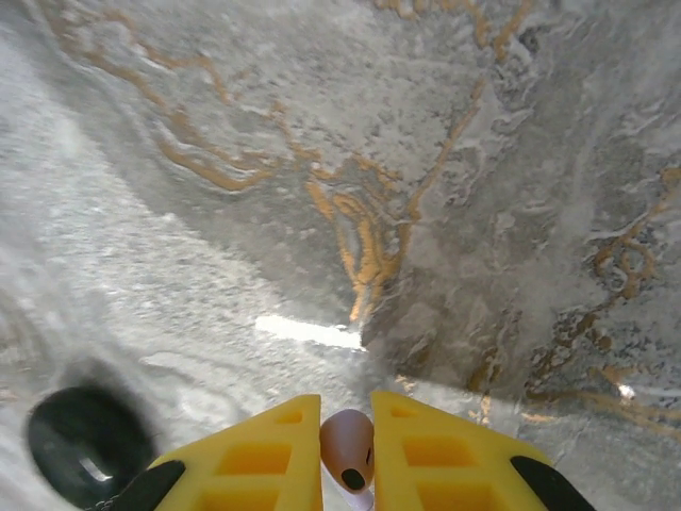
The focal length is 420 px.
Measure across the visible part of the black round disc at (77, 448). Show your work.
Physical span ≈ 3.9 cm
Edges: (46, 478), (124, 406)
Apparent span = √((124 − 46)² + (478 − 406)²) = 106 px
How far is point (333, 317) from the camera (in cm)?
10.6
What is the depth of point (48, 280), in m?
0.147
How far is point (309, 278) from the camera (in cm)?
10.4
